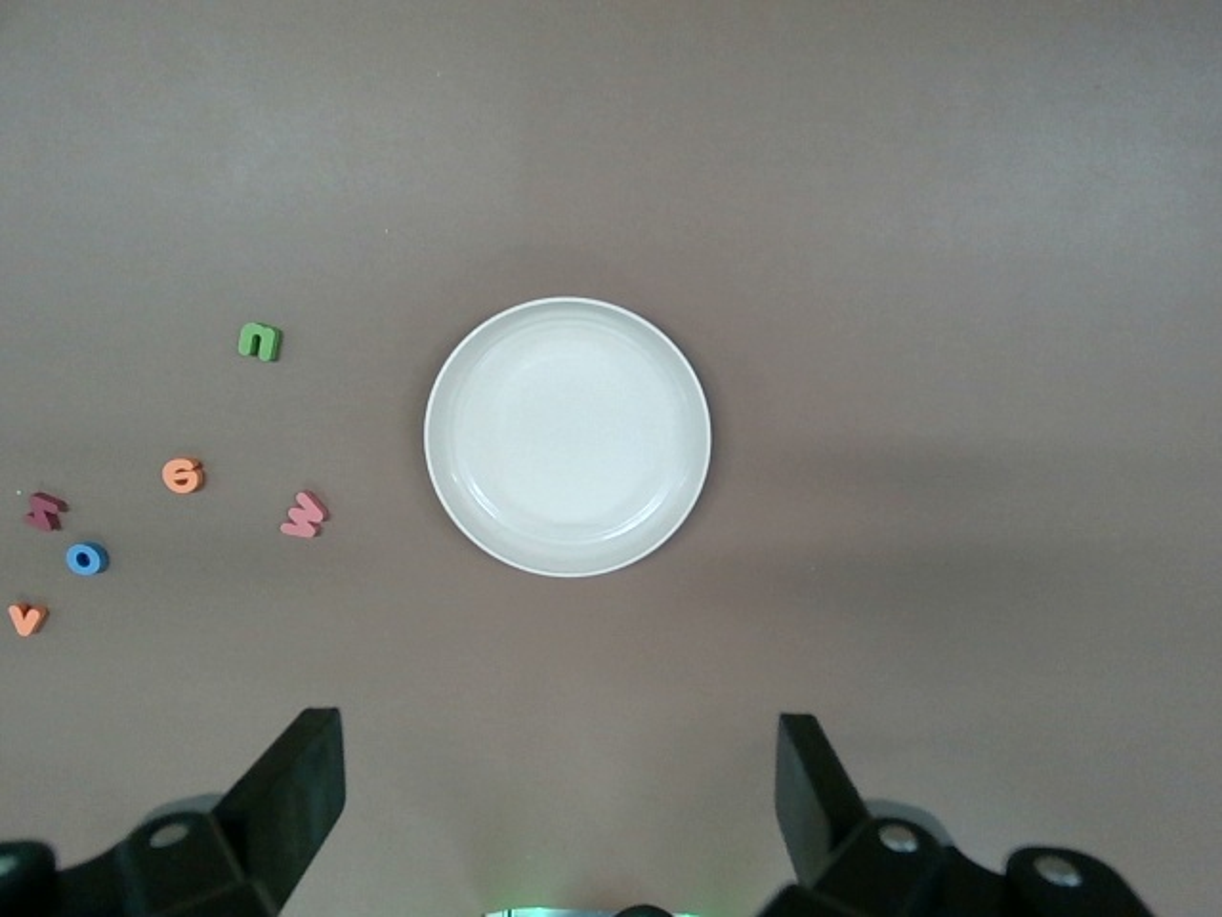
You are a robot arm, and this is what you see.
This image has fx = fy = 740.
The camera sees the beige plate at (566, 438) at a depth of 53.3 centimeters.
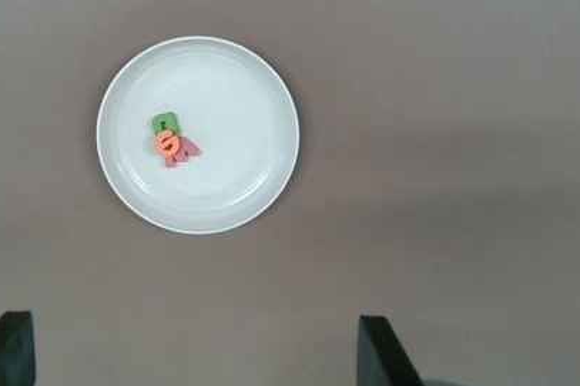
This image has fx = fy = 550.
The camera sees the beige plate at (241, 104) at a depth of 55.5 centimeters.
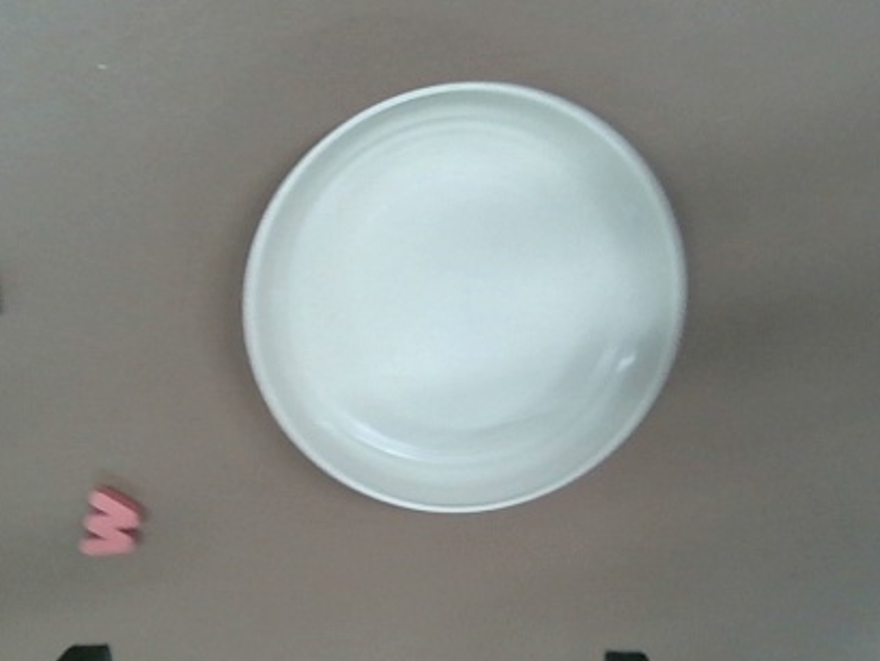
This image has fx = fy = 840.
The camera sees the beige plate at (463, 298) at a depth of 39.4 centimeters.
